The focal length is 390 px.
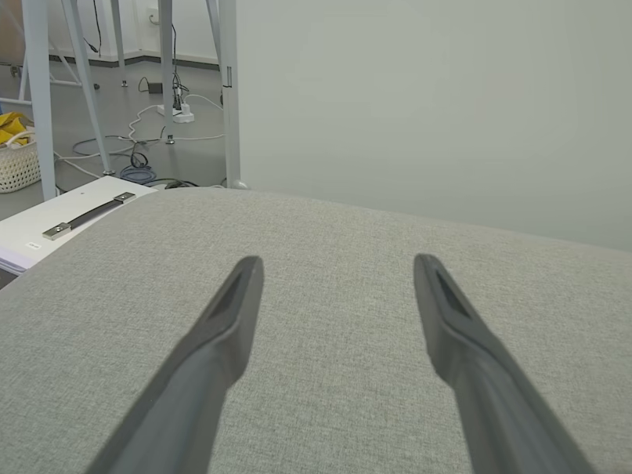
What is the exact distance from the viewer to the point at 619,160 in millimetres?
571

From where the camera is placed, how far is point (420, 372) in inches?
9.92

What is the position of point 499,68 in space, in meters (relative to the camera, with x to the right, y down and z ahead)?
(0.269, -0.248, 0.552)

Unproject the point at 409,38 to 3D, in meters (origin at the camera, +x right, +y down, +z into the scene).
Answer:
(0.138, -0.295, 0.563)

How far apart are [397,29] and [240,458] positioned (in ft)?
1.90

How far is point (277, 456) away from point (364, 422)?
5.4cm

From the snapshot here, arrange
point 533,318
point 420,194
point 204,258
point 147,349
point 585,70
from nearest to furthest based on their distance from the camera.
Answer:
point 147,349
point 533,318
point 204,258
point 585,70
point 420,194

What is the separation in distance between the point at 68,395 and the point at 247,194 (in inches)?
12.30

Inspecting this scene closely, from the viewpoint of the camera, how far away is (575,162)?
59.0cm

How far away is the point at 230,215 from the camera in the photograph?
0.43m

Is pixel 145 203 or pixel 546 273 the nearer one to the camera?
pixel 546 273

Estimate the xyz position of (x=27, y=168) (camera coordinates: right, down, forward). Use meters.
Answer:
(-0.888, -0.213, 1.164)

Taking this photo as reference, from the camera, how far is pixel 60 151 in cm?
146.0

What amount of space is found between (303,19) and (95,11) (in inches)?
94.42

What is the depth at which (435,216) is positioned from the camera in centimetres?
70.0

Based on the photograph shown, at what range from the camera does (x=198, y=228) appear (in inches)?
15.68

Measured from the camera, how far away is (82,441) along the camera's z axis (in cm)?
20.5

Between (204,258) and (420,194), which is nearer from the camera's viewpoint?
(204,258)

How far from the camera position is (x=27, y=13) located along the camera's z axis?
2.634 ft

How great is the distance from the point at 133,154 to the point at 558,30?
1.41 metres

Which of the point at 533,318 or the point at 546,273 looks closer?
the point at 533,318

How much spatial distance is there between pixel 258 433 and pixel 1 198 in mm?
1376

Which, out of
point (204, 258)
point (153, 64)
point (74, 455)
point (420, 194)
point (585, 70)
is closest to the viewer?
point (74, 455)
